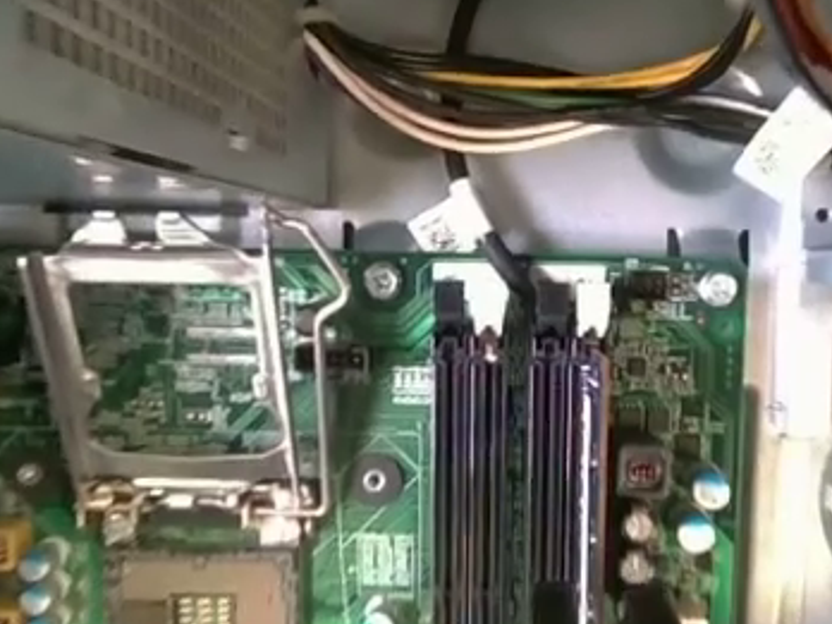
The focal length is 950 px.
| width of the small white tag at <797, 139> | 1.3 cm. |
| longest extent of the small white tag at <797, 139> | 1.9 cm. |
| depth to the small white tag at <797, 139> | 17.7 cm. |
